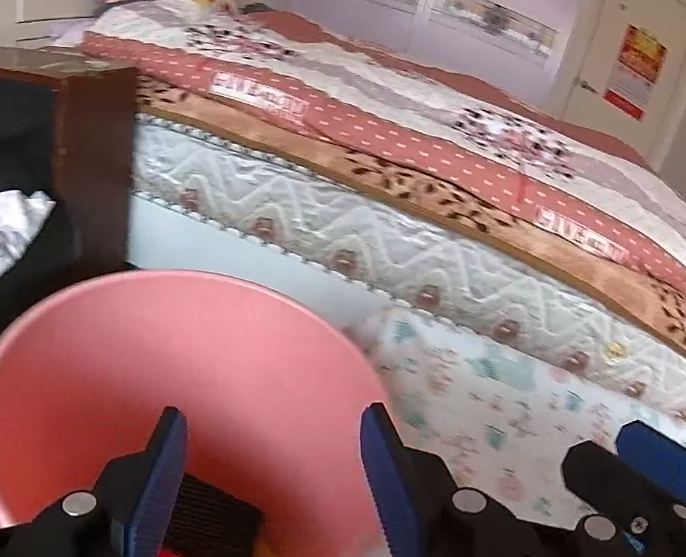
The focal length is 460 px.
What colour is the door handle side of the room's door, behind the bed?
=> The door is a pale cream or beige colour.
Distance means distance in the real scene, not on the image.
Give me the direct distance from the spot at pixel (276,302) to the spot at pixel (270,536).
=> approx. 19.4 cm
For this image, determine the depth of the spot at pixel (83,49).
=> approx. 83.9 cm
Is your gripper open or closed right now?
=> My gripper is open, with a wide gap between its two fingers.
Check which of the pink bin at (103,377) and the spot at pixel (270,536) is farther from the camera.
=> the spot at pixel (270,536)
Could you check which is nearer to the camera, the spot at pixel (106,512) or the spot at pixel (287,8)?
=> the spot at pixel (106,512)
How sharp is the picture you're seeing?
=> Somewhat soft and slightly blurry.
